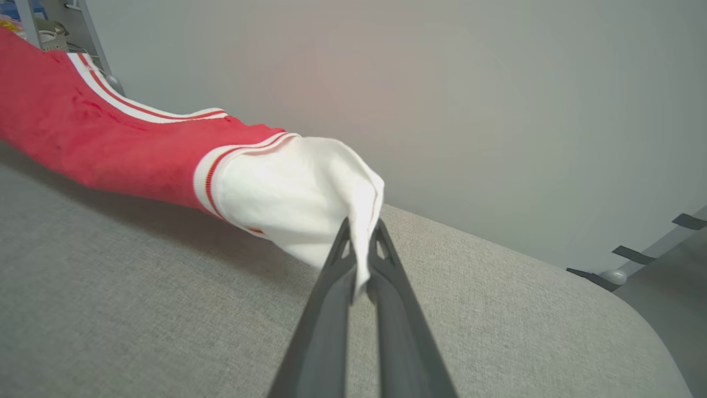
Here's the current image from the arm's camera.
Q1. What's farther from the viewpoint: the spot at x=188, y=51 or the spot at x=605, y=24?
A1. The spot at x=188, y=51, by depth.

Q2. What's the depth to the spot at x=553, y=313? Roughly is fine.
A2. Somewhere near 24 cm.

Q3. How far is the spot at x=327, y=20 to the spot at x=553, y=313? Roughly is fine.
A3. It's about 46 cm.

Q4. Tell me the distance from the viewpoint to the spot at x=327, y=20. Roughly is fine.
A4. It's about 40 cm away.

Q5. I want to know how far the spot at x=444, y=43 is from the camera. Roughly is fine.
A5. Maybe 36 cm.

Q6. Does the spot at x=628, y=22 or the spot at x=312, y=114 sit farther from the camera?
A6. The spot at x=312, y=114 is the more distant one.

